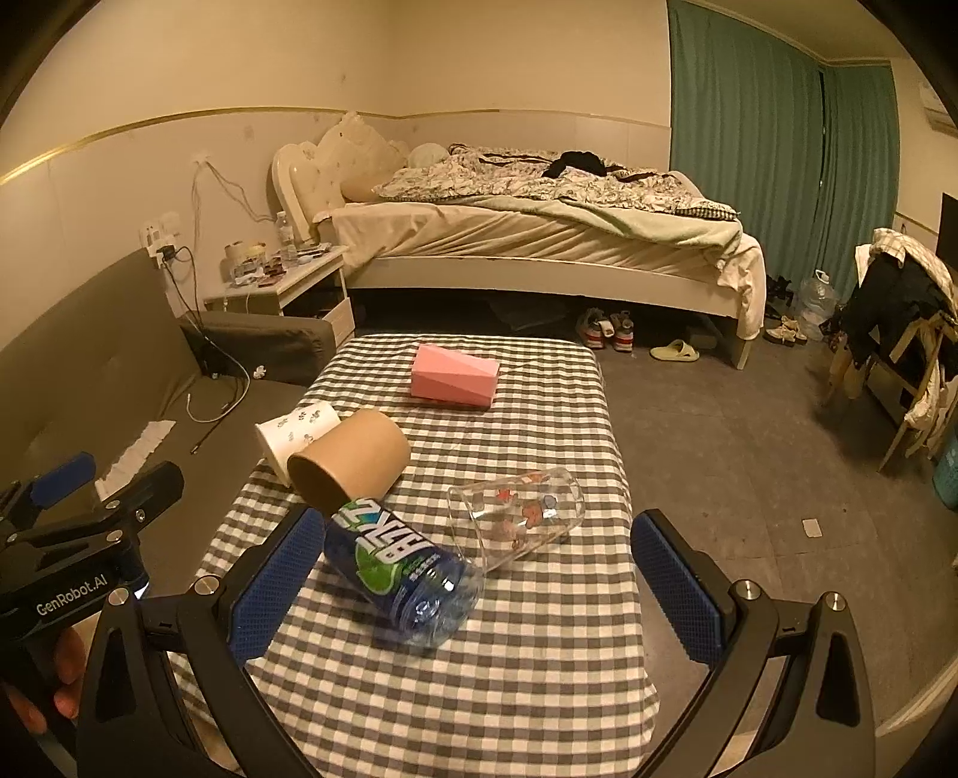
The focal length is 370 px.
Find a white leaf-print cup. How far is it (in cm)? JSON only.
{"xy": [294, 434], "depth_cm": 32.4}
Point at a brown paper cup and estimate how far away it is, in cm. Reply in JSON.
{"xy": [351, 458], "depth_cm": 28.7}
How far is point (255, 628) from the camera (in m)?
0.061
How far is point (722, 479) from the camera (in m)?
0.951
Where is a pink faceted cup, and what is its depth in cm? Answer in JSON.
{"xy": [455, 374], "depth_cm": 41.8}
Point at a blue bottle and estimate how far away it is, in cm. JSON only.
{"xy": [402, 569], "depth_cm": 21.4}
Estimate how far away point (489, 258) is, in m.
1.360
